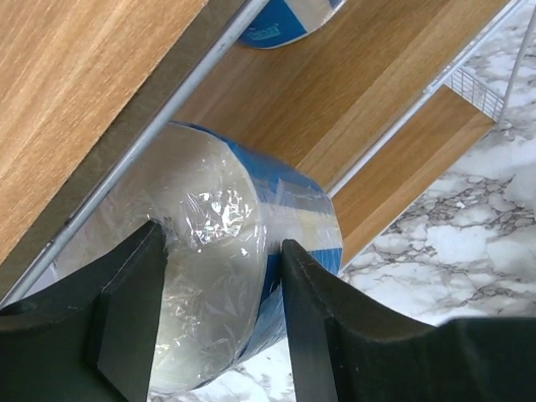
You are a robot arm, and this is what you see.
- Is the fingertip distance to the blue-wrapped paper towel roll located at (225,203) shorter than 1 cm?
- No.
